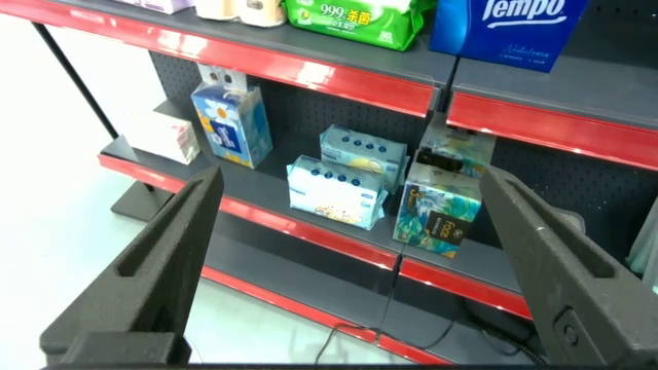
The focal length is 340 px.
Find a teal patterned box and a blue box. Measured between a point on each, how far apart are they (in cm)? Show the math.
Teal patterned box: at (442, 206), depth ≈ 59.3 cm
Blue box: at (235, 122), depth ≈ 75.6 cm
Difference across the image ≈ 44.7 cm
Depth difference = 75.6 - 59.3 = 16.3 cm
Total distance = sqrt(difference across the image^2 + depth difference^2) = sqrt(44.7^2 + 16.3^2) = 47.6 cm
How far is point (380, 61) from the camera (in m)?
0.44
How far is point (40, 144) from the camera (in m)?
1.68
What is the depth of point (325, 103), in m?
0.84
